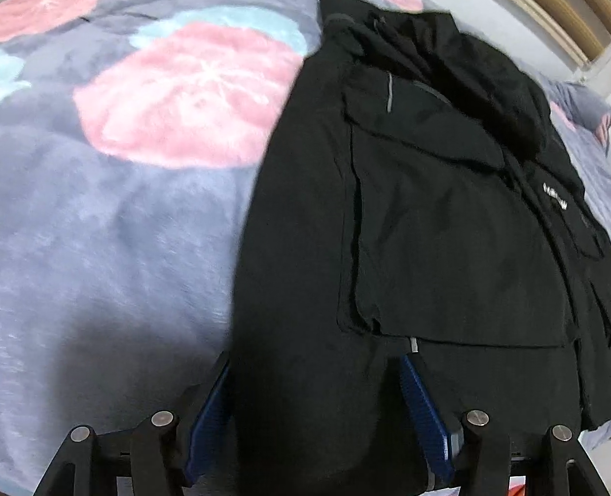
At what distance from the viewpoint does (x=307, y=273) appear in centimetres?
13.0

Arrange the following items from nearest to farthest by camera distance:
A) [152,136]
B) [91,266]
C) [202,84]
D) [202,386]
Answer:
1. [202,386]
2. [91,266]
3. [152,136]
4. [202,84]

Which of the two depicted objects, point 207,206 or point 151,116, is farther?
point 151,116

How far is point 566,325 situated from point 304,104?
25.3 cm

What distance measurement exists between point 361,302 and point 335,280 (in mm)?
15

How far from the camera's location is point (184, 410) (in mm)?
73

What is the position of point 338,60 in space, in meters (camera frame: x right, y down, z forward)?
(0.028, -0.181, 0.253)

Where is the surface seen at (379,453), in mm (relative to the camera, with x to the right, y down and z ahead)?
(28, 79, 96)

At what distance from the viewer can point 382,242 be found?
148mm

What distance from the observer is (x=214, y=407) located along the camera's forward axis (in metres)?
0.081

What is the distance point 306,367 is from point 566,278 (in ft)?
0.740

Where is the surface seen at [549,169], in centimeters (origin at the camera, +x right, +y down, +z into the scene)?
(36.0, -12.9, 33.8)

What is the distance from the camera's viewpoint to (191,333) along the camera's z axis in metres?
0.110

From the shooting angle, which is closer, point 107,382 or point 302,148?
point 107,382

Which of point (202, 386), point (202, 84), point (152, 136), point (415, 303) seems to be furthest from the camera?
point (202, 84)

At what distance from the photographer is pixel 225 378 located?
94mm

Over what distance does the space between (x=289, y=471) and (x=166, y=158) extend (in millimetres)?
161

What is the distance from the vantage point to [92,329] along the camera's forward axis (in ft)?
0.314

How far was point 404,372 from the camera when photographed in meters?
0.103

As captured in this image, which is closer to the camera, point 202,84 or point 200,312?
point 200,312

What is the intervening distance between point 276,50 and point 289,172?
7.20 inches

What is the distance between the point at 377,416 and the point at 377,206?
0.346 ft

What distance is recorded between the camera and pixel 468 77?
261 mm
